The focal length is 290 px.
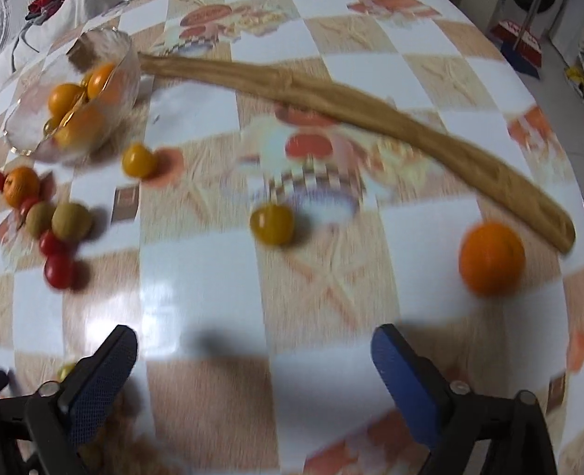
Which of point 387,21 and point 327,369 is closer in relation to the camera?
point 327,369

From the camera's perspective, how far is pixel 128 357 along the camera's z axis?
0.09 metres

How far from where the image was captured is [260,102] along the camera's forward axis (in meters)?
0.17

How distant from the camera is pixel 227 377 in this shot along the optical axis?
0.405 ft

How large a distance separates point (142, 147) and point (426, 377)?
0.18 m

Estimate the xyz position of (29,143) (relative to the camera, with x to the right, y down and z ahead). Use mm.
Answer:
(-205, -79, 146)

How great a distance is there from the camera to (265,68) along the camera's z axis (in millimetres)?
169

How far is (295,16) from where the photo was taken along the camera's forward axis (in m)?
0.20

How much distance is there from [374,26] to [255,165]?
0.584 feet

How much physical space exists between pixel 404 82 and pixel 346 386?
0.20m

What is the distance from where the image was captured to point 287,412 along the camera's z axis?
117mm

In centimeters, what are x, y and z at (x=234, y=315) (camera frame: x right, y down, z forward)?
(-2.7, 3.8, 13.2)

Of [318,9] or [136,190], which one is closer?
[136,190]

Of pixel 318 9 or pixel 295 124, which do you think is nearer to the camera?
pixel 295 124

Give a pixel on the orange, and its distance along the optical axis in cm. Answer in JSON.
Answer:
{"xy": [492, 257], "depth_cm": 10.8}

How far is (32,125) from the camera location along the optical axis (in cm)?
15.5

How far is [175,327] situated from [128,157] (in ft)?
0.33

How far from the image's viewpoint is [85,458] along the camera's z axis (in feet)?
0.33
